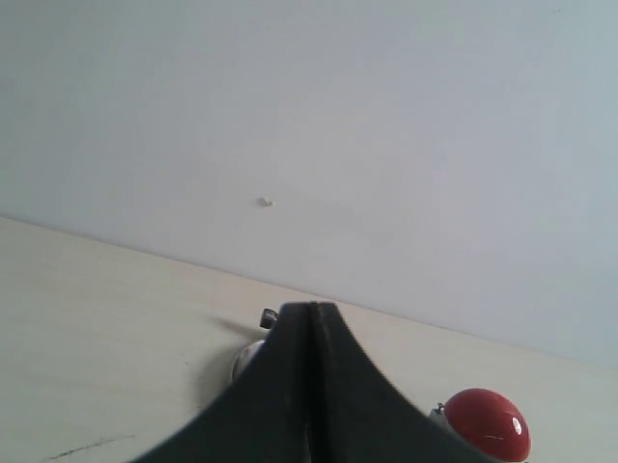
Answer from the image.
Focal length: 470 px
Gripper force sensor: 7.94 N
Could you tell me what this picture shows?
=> A dark pointed shape, probably part of the gripper, rises in front of a pale tabletop with a shiny red rounded object and a partly hidden silvery object on it, against a plain light wall.
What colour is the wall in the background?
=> Pale grey, almost white
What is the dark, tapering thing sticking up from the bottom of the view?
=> Probably part of the gripper
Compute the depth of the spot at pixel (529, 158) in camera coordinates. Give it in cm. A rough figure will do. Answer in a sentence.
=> Looking through the camera, the spot at pixel (529, 158) is about 73 cm away.
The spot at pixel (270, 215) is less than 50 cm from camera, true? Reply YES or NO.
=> NO
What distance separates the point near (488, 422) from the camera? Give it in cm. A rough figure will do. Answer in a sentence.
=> The distance between the lens and the point near (488, 422) is 48 cm.
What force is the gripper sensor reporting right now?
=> The gripper force sensor reads 7.94 N.
